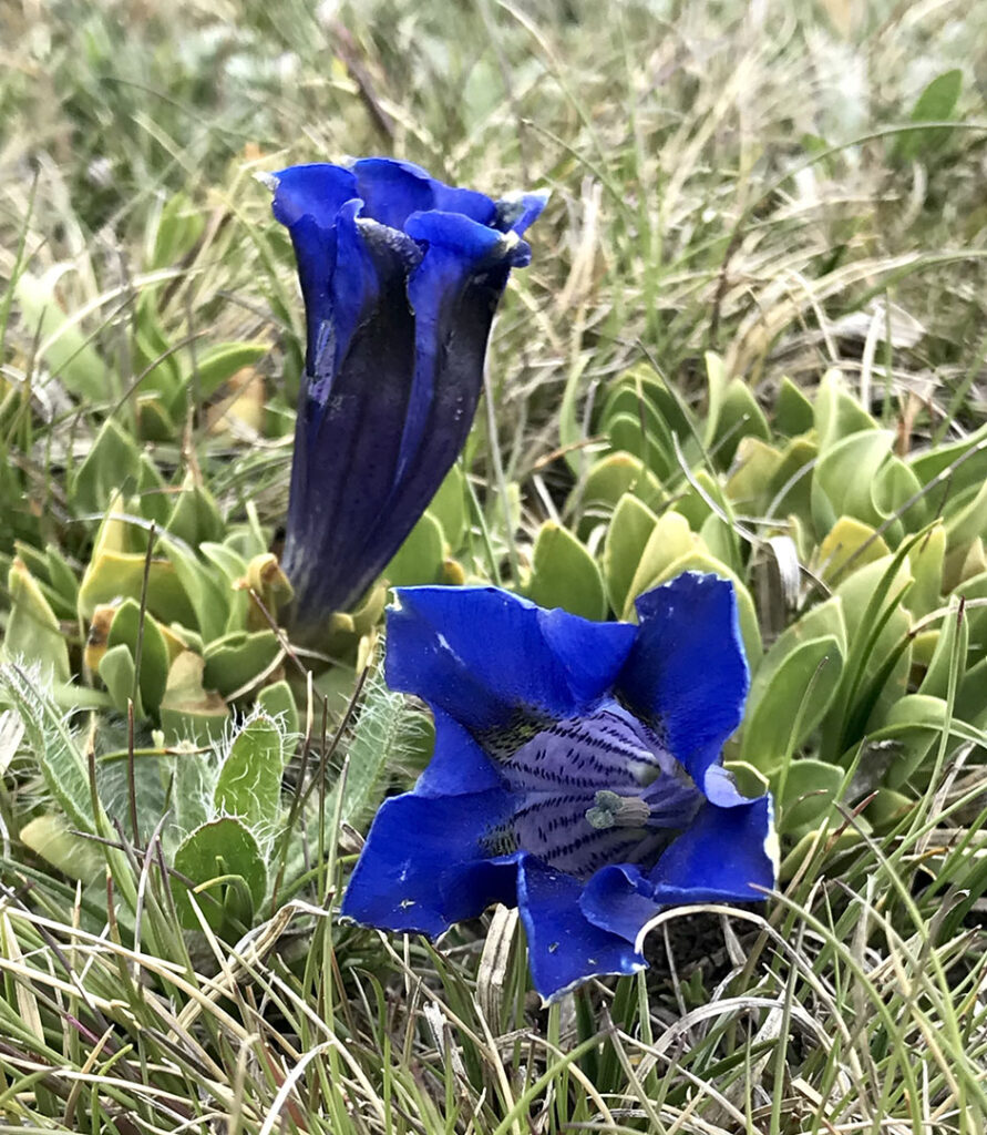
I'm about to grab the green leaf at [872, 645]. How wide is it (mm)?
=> roughly 7 millimetres
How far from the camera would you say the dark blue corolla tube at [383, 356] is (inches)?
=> roughly 8.1 inches
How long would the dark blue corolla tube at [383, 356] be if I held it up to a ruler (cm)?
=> roughly 5.1 centimetres
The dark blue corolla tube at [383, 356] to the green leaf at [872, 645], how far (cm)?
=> roughly 6.3 centimetres
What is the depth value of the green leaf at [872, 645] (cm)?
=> roughly 21.4 centimetres
